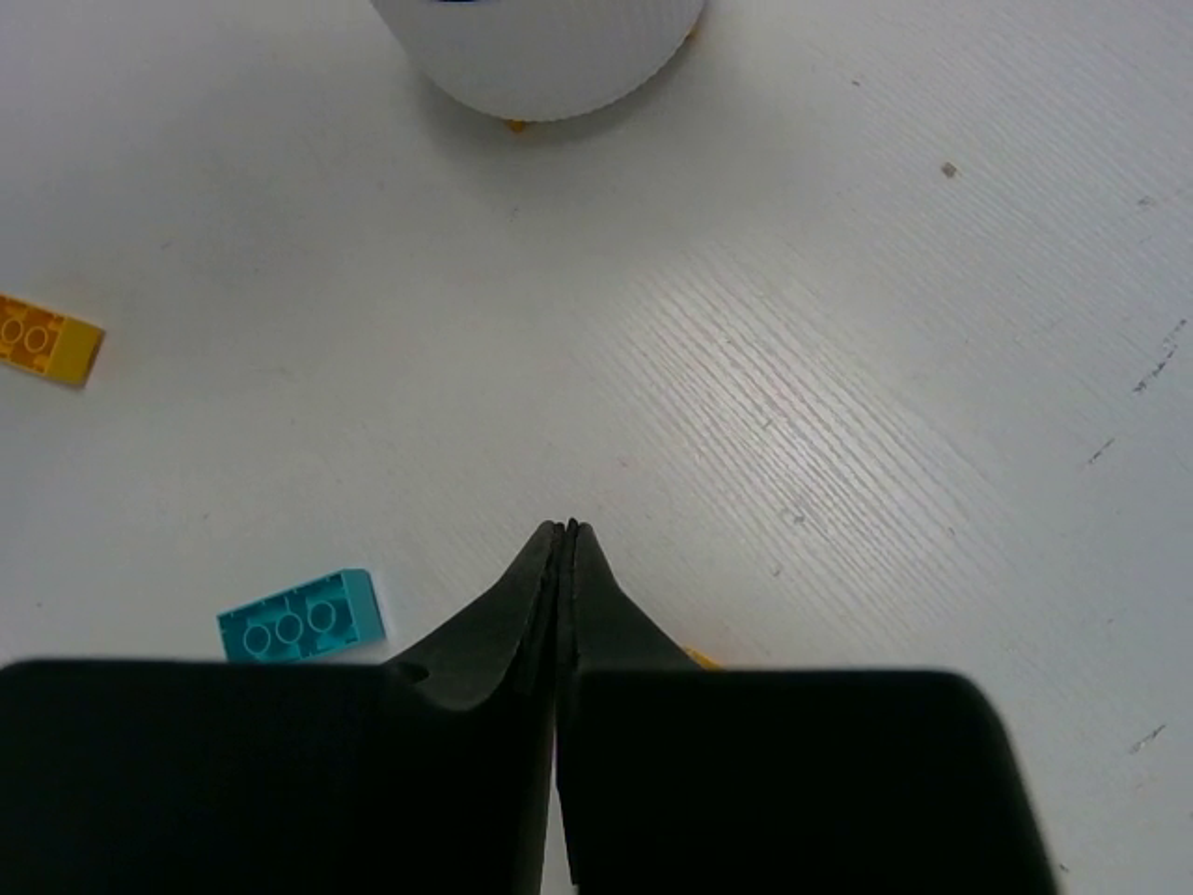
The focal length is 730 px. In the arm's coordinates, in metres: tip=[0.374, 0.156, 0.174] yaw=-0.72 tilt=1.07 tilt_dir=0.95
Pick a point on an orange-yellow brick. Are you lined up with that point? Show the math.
Orange-yellow brick: pixel (47, 344)
Spot straight below the gripper: (653, 565)
Offset right in the picture ~ -0.297 m
Offset up in the picture ~ 0.107 m
Picture right, in the arm's axes = (cos(yaw), sin(yaw)) = (cos(-0.72), sin(-0.72)) = (0.752, -0.659)
Picture up, in the arm's axes = (-sin(yaw), cos(yaw)) = (0.659, 0.752)
Move = offset right * picture right + offset up * picture up = -0.297 * (0.752, -0.659) + 0.107 * (0.659, 0.752) = (-0.153, 0.276) m
New position = tip + move = (0.374, 0.156) + (-0.153, 0.276) = (0.221, 0.432) m
Distance to move = sqrt((-0.153)**2 + 0.276**2) = 0.316 m
Lined up (within 0.02 m)? 0.316 >= 0.02, so no
